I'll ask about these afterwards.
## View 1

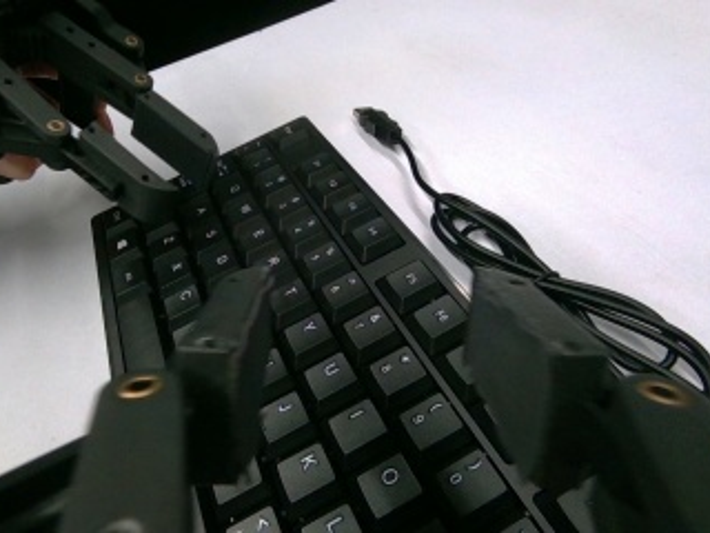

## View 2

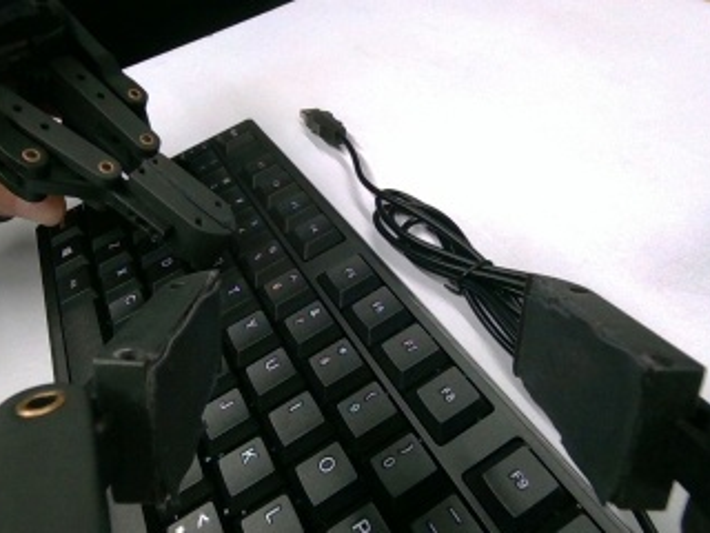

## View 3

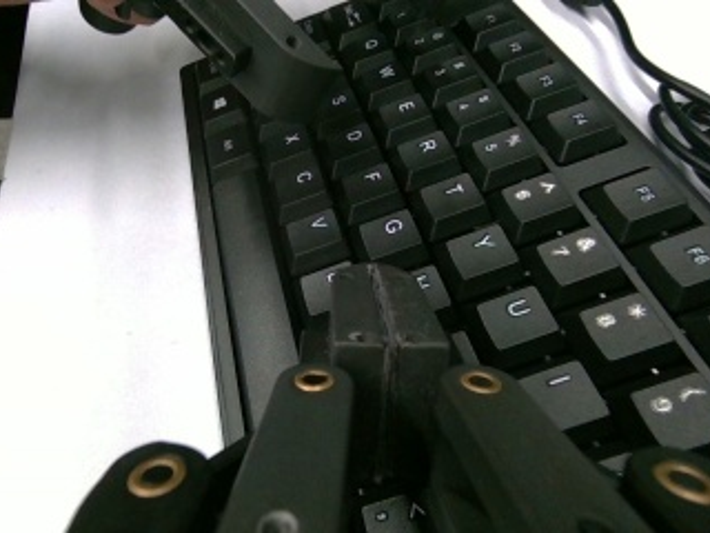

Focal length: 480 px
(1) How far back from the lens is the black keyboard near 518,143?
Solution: 13.7 cm
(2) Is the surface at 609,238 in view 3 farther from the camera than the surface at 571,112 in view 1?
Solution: No
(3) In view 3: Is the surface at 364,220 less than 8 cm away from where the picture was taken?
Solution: No
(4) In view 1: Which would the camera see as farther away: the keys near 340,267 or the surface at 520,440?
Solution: The keys near 340,267
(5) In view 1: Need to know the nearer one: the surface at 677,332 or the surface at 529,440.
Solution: The surface at 529,440
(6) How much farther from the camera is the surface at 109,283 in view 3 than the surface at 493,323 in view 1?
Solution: 7.1 cm
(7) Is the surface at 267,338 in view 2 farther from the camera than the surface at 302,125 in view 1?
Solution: No
